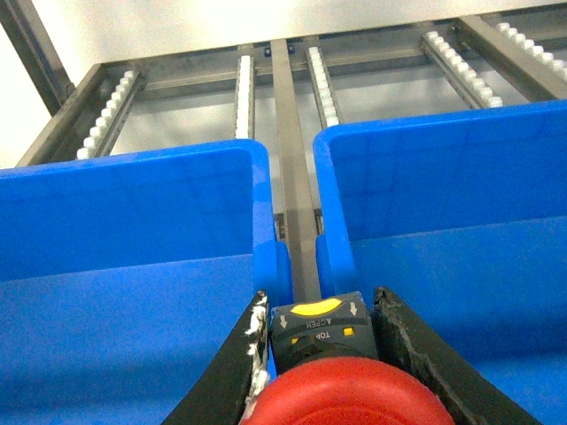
From where the picture was taken, the red button at pixel (x=350, y=393) is about 6 centimetres away.
Pixel (x=398, y=205) appears at a camera distance of 39 centimetres.
Of pixel (x=286, y=42) and pixel (x=45, y=235), nearest the camera position is pixel (x=45, y=235).
Between pixel (x=478, y=379) and pixel (x=469, y=204), the object deeper in the scene is pixel (x=469, y=204).
